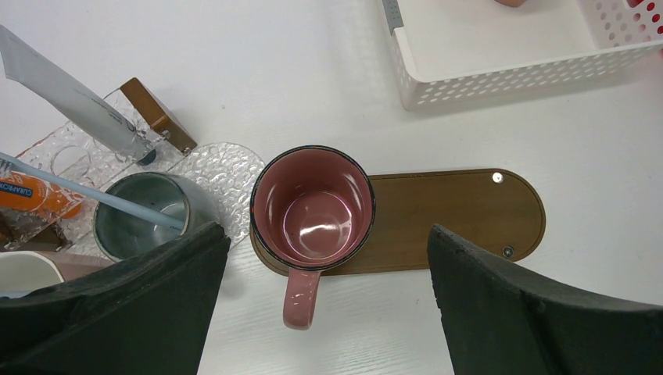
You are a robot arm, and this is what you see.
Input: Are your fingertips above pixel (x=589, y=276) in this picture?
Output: yes
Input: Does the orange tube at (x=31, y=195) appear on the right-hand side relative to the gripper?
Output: no
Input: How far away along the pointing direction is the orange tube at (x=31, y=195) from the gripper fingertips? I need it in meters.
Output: 0.100 m
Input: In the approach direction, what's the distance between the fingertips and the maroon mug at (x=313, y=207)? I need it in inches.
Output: 4.9 in
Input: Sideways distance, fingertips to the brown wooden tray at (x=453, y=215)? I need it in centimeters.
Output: 12.6 cm to the right
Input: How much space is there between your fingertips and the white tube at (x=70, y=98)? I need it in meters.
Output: 0.233 m
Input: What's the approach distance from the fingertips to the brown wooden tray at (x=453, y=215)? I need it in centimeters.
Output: 12.4 cm
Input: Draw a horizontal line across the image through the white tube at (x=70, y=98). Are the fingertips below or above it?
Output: below
